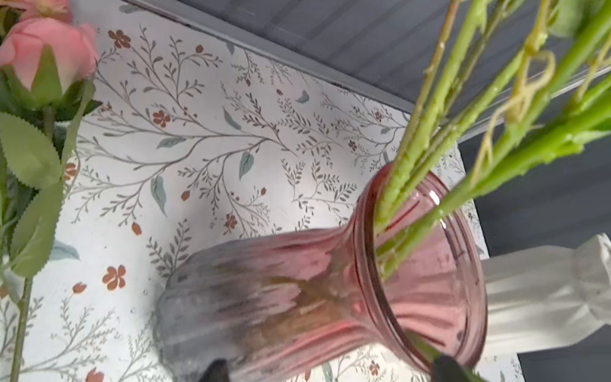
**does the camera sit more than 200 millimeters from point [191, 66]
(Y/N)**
Y

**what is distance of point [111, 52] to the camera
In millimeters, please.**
367

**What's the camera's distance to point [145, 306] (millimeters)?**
330

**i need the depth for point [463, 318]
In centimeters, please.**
22.3

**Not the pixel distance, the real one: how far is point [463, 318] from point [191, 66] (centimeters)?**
32.9

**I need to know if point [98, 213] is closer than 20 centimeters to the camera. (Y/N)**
N

